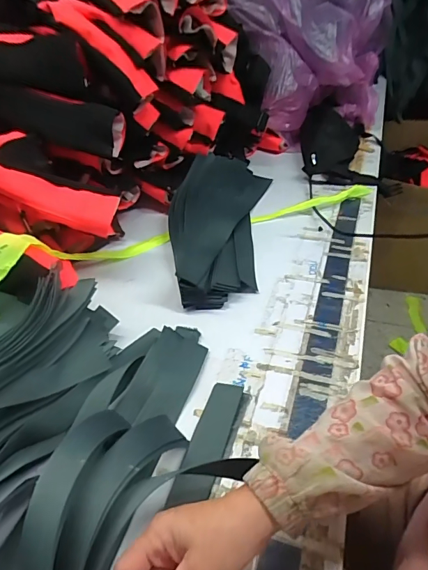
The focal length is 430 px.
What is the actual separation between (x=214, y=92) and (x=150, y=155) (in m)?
0.183

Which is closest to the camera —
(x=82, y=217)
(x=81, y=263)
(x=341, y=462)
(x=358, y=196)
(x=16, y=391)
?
(x=341, y=462)

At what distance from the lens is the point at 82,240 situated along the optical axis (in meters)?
0.755

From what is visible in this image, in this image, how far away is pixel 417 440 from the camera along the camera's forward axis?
35.6cm

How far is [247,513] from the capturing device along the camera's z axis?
0.330 m

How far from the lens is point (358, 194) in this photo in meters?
0.892

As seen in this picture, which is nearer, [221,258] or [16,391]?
[16,391]

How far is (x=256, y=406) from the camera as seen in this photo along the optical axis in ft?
1.740

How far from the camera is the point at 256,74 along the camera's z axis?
940mm

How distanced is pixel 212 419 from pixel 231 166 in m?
0.632

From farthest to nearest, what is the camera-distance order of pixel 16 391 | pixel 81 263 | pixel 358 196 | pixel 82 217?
pixel 358 196 > pixel 81 263 > pixel 82 217 > pixel 16 391

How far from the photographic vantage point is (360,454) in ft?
1.164

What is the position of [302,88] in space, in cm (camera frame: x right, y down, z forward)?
(20.9, -46.1, 100.1)

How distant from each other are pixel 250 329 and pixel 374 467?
29.9 centimetres

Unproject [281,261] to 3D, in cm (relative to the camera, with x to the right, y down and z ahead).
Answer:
(11.9, -4.1, 74.4)

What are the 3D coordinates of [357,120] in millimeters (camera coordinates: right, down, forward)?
(395, -453, 1169)

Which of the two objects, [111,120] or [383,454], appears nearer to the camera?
[383,454]

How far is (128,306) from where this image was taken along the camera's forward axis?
664 mm

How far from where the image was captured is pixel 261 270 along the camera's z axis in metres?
0.724

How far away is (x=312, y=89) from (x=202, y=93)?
1.146 feet

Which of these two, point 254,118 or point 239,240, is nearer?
point 239,240

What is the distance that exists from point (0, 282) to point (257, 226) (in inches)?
18.19

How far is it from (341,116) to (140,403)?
986 mm
